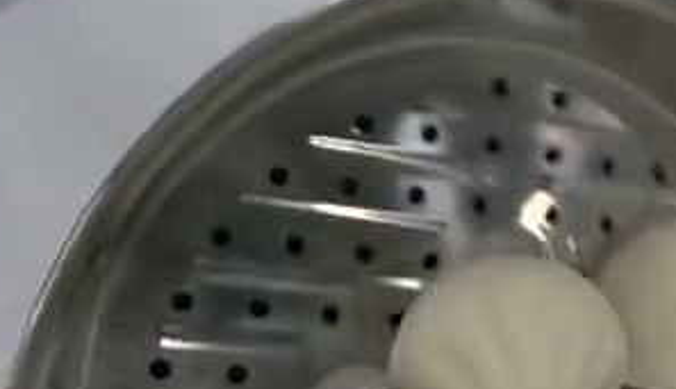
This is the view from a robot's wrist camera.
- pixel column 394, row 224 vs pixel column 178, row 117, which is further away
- pixel column 394, row 224
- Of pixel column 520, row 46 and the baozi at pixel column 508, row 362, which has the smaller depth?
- the baozi at pixel column 508, row 362
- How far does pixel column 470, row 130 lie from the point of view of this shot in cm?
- 28 cm
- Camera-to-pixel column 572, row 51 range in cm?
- 28 cm
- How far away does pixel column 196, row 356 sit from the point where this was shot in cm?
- 26 cm
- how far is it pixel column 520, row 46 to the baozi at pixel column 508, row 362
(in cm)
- 13 cm
